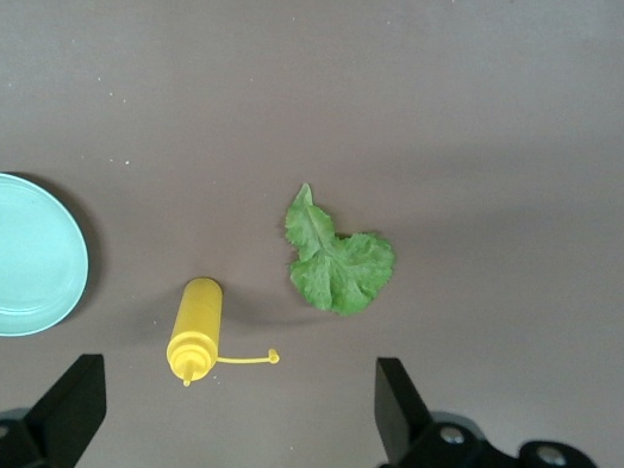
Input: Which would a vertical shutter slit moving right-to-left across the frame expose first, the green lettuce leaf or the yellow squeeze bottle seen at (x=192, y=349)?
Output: the green lettuce leaf
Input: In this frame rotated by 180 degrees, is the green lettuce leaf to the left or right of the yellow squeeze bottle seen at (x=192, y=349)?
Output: left
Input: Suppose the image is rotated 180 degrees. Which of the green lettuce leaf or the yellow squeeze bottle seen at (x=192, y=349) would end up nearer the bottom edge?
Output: the green lettuce leaf
